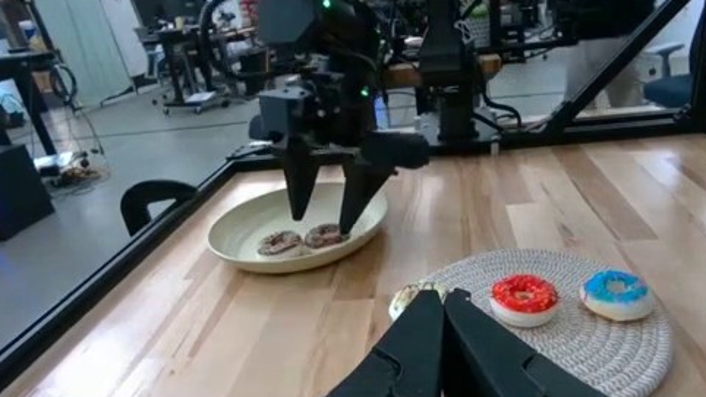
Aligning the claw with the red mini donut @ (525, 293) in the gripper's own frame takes 0.083 m right and 0.112 m down.
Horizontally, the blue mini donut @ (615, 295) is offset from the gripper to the right.
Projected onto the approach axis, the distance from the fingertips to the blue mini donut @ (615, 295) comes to 0.216 m.
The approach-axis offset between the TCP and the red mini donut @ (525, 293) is 0.231 m.
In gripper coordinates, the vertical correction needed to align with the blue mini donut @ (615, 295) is 0.106 m down.
